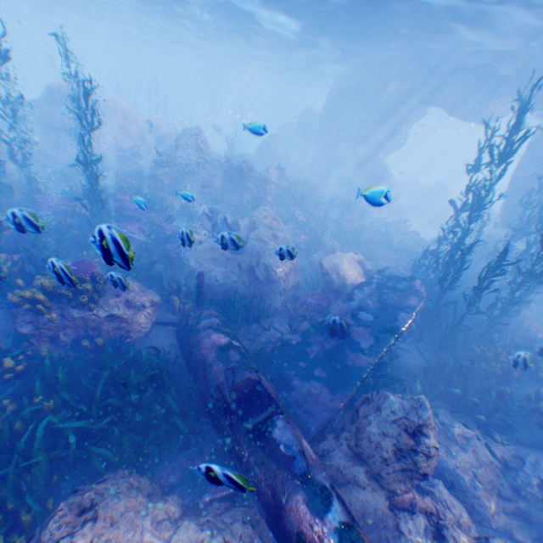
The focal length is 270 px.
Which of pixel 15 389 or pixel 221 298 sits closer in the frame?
pixel 15 389

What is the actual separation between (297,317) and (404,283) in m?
3.80

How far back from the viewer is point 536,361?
923 cm

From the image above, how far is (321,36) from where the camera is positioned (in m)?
21.8

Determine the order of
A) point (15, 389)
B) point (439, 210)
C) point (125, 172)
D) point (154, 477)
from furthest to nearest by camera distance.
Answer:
1. point (439, 210)
2. point (125, 172)
3. point (15, 389)
4. point (154, 477)

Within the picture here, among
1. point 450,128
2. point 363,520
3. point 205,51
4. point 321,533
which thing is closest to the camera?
point 321,533

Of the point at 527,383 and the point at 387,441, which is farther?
the point at 527,383

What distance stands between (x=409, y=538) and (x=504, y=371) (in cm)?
673

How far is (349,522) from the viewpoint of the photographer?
3340 mm

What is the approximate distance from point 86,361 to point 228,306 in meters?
4.31

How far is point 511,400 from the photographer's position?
25.6ft

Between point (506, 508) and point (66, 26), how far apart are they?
71899mm

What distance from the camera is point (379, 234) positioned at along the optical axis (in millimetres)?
19672

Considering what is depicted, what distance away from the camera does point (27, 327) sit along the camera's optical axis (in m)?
6.32

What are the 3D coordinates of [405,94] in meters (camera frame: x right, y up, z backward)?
(11.08, 14.58, -22.38)

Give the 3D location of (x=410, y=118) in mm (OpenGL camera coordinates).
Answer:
(13045, 14401, -25531)

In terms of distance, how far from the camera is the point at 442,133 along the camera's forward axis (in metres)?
71.5

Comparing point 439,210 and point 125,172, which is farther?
point 439,210

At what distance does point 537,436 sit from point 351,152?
25.8 meters

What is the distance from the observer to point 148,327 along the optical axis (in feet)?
25.5

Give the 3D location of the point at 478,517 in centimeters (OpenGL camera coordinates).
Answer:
(448, -535, -589)

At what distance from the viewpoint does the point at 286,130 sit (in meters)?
37.0

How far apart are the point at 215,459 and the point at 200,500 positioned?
66 cm
